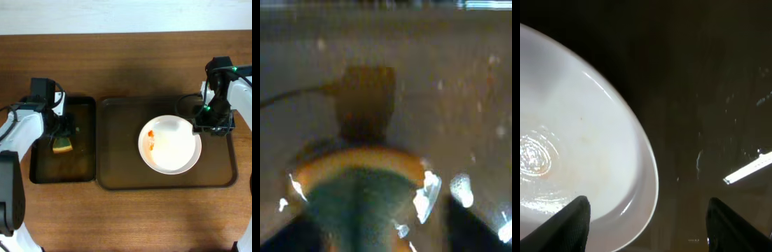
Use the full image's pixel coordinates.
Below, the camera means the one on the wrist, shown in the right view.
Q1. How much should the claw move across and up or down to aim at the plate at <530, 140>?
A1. 7.7 cm left and 0.0 cm up to line up with the plate at <530, 140>.

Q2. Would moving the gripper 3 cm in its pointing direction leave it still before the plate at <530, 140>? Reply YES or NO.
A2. YES.

